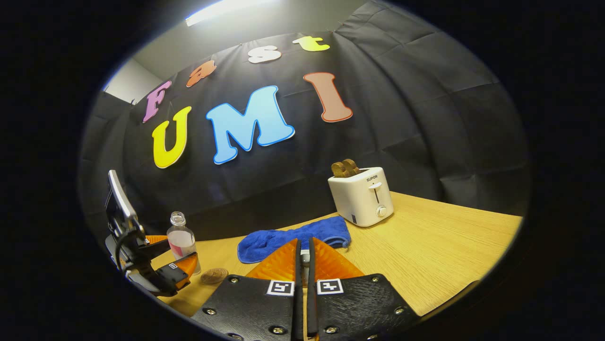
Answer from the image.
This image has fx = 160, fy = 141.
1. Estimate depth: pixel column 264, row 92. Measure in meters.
About 0.501 m from the camera.
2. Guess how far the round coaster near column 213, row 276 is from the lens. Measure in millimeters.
About 206 mm.
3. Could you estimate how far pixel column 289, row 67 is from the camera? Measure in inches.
It's about 20.9 in away.
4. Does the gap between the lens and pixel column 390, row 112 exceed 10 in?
yes
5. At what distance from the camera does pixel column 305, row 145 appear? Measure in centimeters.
Somewhere near 49.6 cm.
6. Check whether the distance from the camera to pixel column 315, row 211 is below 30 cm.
no
